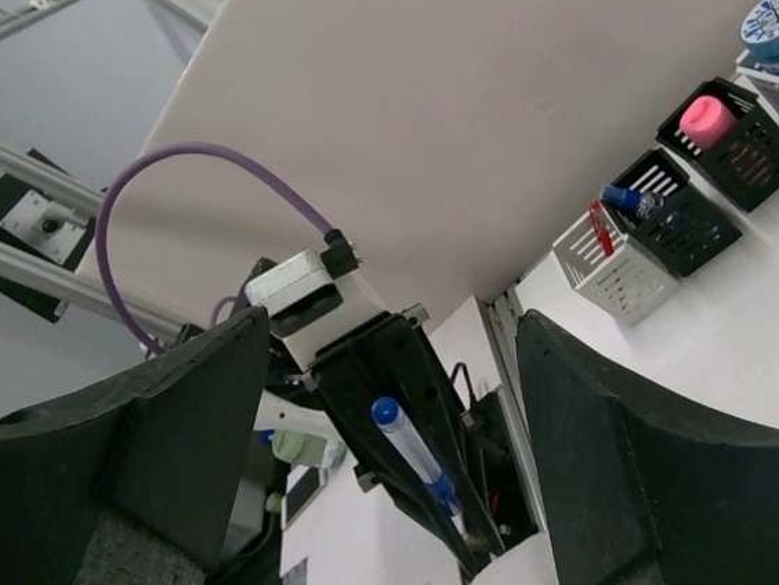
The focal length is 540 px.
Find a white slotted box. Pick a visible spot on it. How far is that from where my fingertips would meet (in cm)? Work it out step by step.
Where the fingertips would meet: pixel (391, 319), depth ≈ 14.9 cm
White slotted box: pixel (629, 284), depth ≈ 58.7 cm
Forward = object depth − fingertip depth = 58.7 − 14.9 = 43.8 cm
Right of the fingertips ≈ 24.1 cm
Down from the fingertips ≈ 1.9 cm
Total distance = √(forward² + right² + down²) = √(43.8² + 24.1² + 1.9²) = 50.0 cm
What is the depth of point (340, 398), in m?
0.29
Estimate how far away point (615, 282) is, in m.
0.58
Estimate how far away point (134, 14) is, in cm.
174.3
